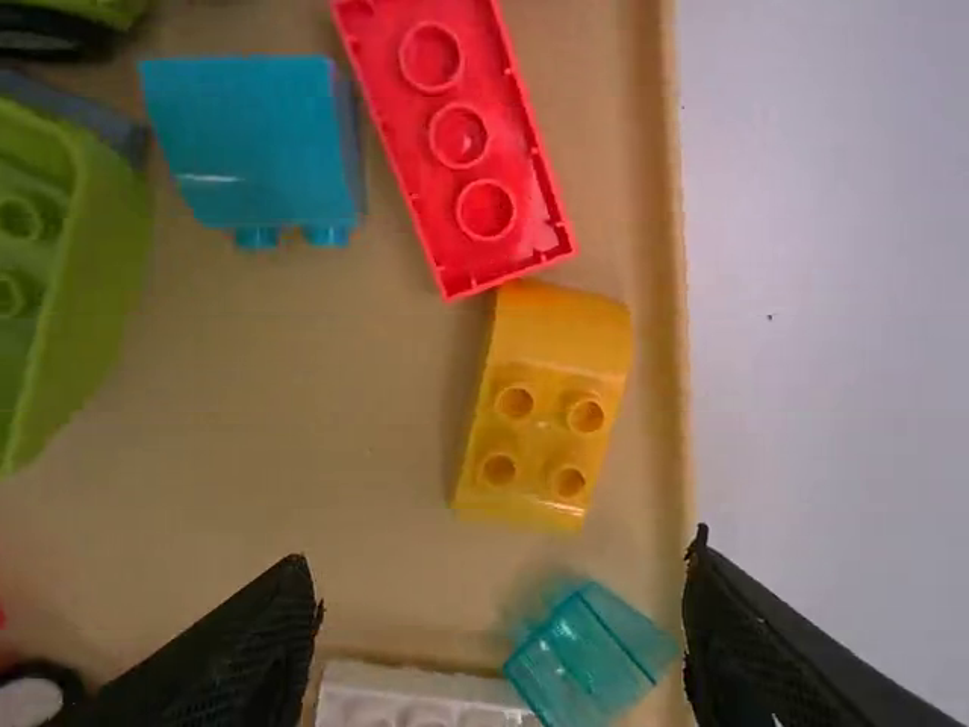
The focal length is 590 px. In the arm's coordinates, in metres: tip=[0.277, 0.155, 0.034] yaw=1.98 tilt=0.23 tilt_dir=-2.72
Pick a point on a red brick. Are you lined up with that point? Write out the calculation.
Red brick: at (453, 137)
Going straight down, the gripper lands at: (500, 479)
Gap right in the image ≈ -0.009 m
Gap up in the image ≈ 0.075 m
Image right, in the arm's axes = (cos(yaw), sin(yaw)) = (cos(1.98), sin(1.98)) = (-0.398, 0.917)
Image up, in the arm's axes = (-sin(yaw), cos(yaw)) = (-0.917, -0.398)
Move = gap right × image right + gap up × image up = -0.009 × (-0.398, 0.917) + 0.075 × (-0.917, -0.398) = (-0.065, -0.038) m
Target = tip + move = (0.277, 0.155) + (-0.065, -0.038) = (0.212, 0.117) m
Distance to move = √((-0.065)² + (-0.038)²) = 0.075 m
Lined up (within 0.02 m)? 0.075 ≥ 0.02, so no
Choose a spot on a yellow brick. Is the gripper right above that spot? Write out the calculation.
Yellow brick: at (539, 409)
Going straight down, the gripper lands at: (500, 479)
Gap right in the image ≈ 0.009 m
Gap up in the image ≈ 0.017 m
Image right, in the arm's axes = (cos(yaw), sin(yaw)) = (cos(1.98), sin(1.98)) = (-0.398, 0.917)
Image up, in the arm's axes = (-sin(yaw), cos(yaw)) = (-0.917, -0.398)
Move = gap right × image right + gap up × image up = 0.009 × (-0.398, 0.917) + 0.017 × (-0.917, -0.398) = (-0.019, 0.001) m
Target = tip + move = (0.277, 0.155) + (-0.019, 0.001) = (0.258, 0.156) m
Distance to move = √((-0.019)² + 0.001²) = 0.019 m
Lined up (within 0.02 m)? 0.019 < 0.02, so yes
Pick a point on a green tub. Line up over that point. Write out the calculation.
Green tub: at (84, 303)
Going straight down, the gripper lands at: (500, 479)
Gap right in the image ≈ -0.076 m
Gap up in the image ≈ 0.044 m
Image right, in the arm's axes = (cos(yaw), sin(yaw)) = (cos(1.98), sin(1.98)) = (-0.398, 0.917)
Image up, in the arm's axes = (-sin(yaw), cos(yaw)) = (-0.917, -0.398)
Move = gap right × image right + gap up × image up = -0.076 × (-0.398, 0.917) + 0.044 × (-0.917, -0.398) = (-0.010, -0.087) m
Target = tip + move = (0.277, 0.155) + (-0.010, -0.087) = (0.267, 0.068) m
Distance to move = √((-0.010)² + (-0.087)²) = 0.088 m
Lined up already (within 0.02 m)? 0.088 ≥ 0.02, so no
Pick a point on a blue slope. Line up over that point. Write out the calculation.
Blue slope: at (250, 137)
Going straight down, the gripper lands at: (500, 479)
Gap right in the image ≈ -0.044 m
Gap up in the image ≈ 0.072 m
Image right, in the arm's axes = (cos(yaw), sin(yaw)) = (cos(1.98), sin(1.98)) = (-0.398, 0.917)
Image up, in the arm's axes = (-sin(yaw), cos(yaw)) = (-0.917, -0.398)
Move = gap right × image right + gap up × image up = -0.044 × (-0.398, 0.917) + 0.072 × (-0.917, -0.398) = (-0.049, -0.069) m
Target = tip + move = (0.277, 0.155) + (-0.049, -0.069) = (0.228, 0.086) m
Distance to move = √((-0.049)² + (-0.069)²) = 0.085 m
Lined up already (within 0.02 m)? 0.085 ≥ 0.02, so no
